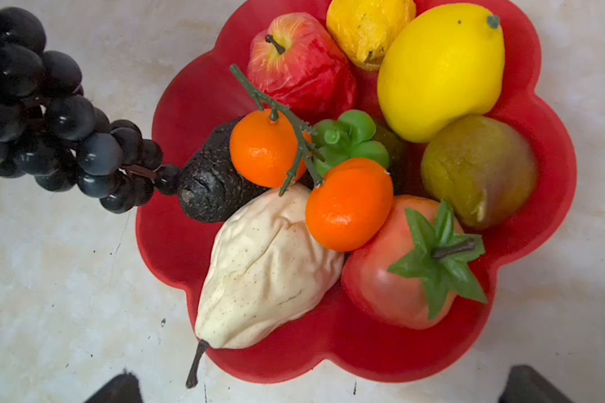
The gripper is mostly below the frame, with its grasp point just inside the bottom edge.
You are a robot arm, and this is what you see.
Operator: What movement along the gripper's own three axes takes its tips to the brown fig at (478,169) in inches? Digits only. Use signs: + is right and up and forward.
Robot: [2.7, 0.6, 3.6]
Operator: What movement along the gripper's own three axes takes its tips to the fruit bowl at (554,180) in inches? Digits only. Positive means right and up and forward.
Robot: [4.3, 0.2, 3.9]
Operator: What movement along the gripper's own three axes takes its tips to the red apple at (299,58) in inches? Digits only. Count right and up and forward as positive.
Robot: [-0.6, 1.8, 6.7]
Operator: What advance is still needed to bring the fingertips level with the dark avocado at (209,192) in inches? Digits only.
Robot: 4.9
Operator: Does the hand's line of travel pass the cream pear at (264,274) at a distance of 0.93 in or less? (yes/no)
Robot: No.
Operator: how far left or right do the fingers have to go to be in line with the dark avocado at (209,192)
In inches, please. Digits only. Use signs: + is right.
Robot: -2.6
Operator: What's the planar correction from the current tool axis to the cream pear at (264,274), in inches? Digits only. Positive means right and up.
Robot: [-1.2, -1.3]
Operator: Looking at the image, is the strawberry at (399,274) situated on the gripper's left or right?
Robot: right
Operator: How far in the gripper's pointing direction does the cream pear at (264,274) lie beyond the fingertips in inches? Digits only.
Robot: 3.3
